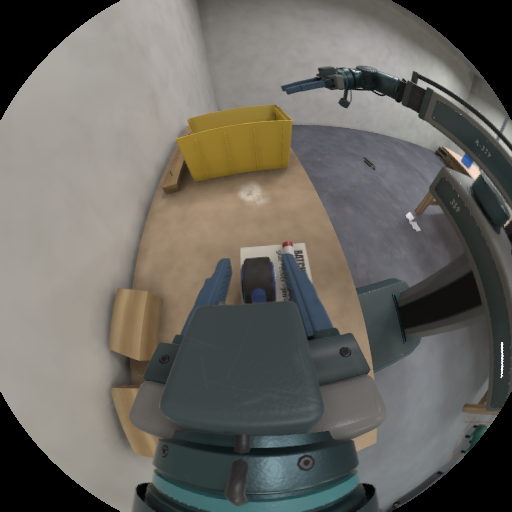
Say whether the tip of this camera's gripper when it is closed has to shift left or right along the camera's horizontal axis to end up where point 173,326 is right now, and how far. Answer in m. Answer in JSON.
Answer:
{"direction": "left", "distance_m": 0.125}

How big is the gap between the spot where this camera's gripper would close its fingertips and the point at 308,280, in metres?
0.065

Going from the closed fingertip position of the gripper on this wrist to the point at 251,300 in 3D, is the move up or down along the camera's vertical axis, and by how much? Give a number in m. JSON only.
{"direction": "down", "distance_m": 0.040}

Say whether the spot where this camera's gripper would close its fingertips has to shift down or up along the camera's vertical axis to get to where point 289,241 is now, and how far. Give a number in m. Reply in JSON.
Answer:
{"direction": "up", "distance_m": 0.029}

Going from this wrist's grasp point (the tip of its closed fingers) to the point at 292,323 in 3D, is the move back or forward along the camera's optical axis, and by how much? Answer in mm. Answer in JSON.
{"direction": "back", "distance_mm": 128}

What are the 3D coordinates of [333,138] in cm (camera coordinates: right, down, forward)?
(113.0, -171.4, 196.6)

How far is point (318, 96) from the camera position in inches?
68.67

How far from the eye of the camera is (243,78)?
148.2cm

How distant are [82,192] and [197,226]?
0.221 metres

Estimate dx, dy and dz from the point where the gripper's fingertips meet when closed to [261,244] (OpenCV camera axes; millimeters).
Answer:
(9, -26, 114)

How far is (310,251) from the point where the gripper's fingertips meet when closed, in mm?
134

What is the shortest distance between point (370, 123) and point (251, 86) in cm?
221.6

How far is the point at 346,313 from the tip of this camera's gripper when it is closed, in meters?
0.159

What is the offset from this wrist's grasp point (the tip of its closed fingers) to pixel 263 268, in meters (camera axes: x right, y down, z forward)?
(0.008, 0.006, 0.022)

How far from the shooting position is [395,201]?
1.345 m

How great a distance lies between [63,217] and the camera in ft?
0.411

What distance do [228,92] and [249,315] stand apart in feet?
9.296

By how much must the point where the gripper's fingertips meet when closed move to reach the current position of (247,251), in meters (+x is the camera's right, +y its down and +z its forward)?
(-0.014, -0.015, 0.109)

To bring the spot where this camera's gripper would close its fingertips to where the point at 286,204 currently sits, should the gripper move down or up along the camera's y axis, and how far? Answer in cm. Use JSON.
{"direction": "up", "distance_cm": 10.5}

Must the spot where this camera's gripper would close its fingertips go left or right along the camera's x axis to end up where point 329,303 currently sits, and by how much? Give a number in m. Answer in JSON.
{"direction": "right", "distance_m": 0.105}
